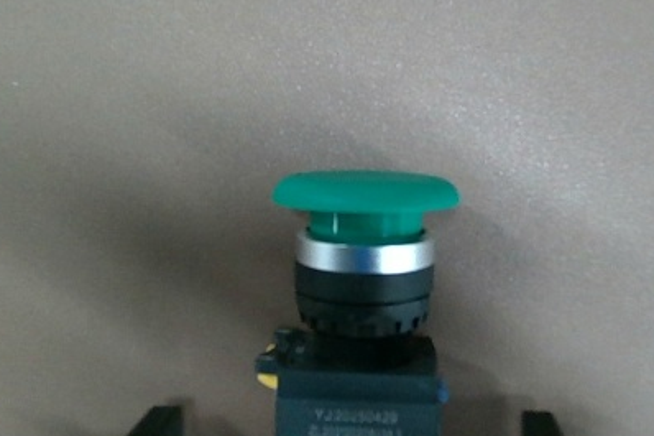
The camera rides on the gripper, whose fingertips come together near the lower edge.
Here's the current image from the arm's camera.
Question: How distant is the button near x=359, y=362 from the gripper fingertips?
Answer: About 4.3 centimetres.

